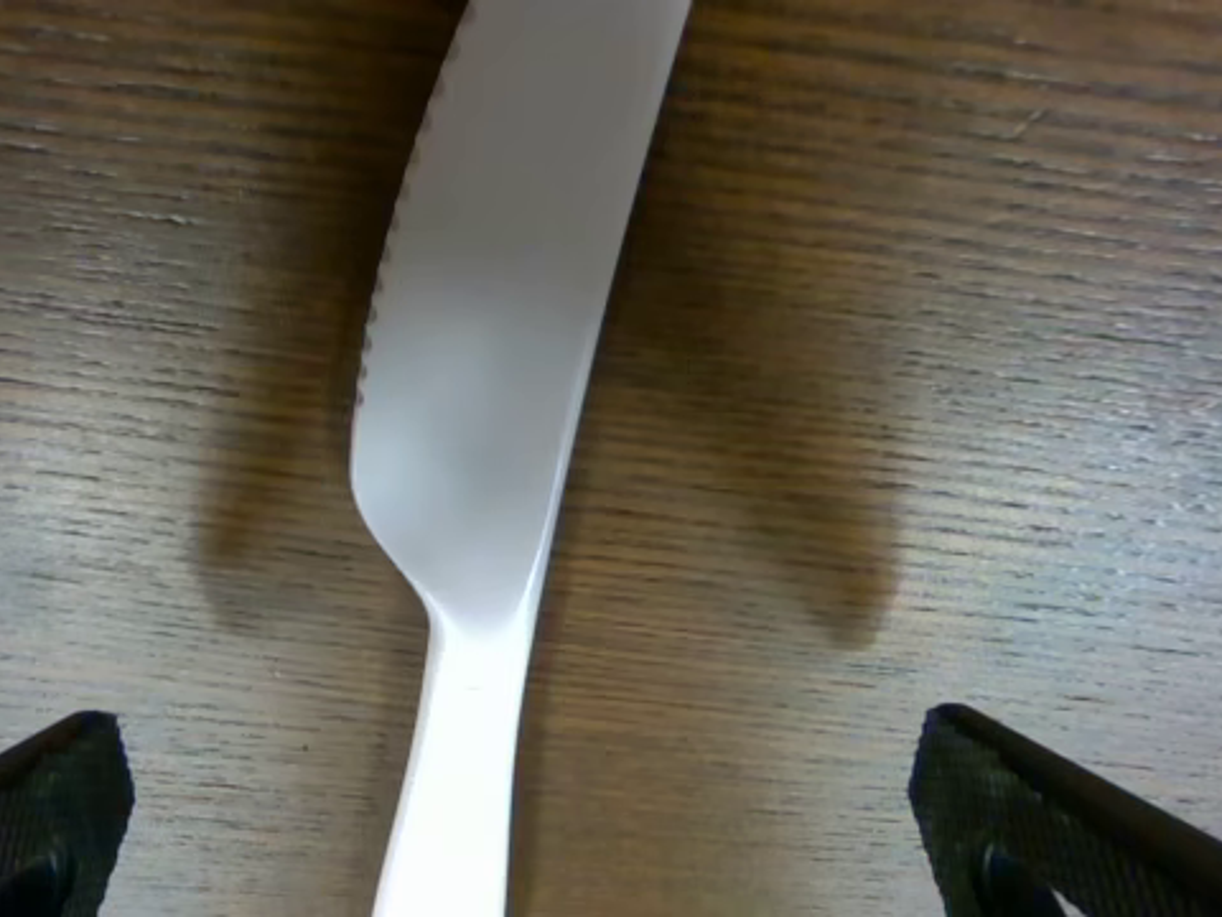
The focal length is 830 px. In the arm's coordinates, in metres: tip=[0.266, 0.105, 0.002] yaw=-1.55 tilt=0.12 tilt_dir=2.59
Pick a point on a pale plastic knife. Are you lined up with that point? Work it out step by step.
Pale plastic knife: pixel (538, 123)
Going straight down, the gripper lands at: (524, 693)
Error right in the image ≈ 0.000 m
Error up in the image ≈ 0.066 m
Image right, in the arm's axes = (cos(yaw), sin(yaw)) = (cos(-1.55), sin(-1.55)) = (0.021, -1.000)
Image up, in the arm's axes = (-sin(yaw), cos(yaw)) = (1.000, 0.021)
Move = error right × image right + error up × image up = 0.000 × (0.021, -1.000) + 0.066 × (1.000, 0.021) = (0.066, 0.001) m
Goal = tip + move = (0.266, 0.105) + (0.066, 0.001) = (0.332, 0.106) m
Length of the move = √(0.066² + 0.001²) = 0.066 m
Lined up (within 0.02 m)? 0.066 ≥ 0.02, so no
